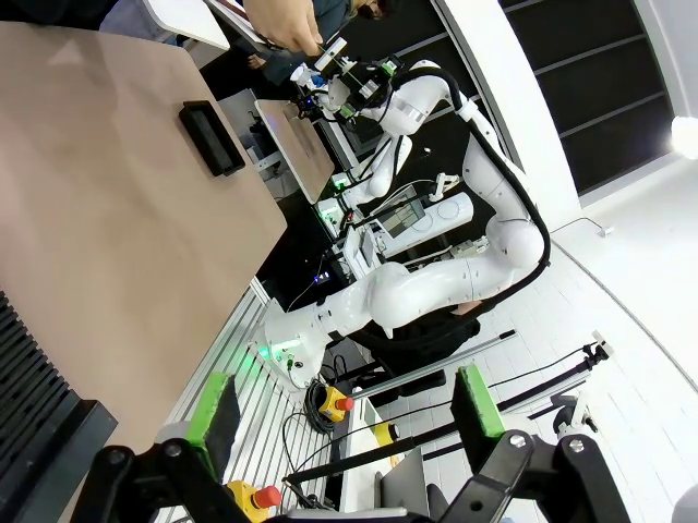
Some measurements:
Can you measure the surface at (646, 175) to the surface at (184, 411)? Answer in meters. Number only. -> 5.7
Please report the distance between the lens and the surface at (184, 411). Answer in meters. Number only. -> 0.6
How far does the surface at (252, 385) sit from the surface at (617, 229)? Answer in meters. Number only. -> 4.4
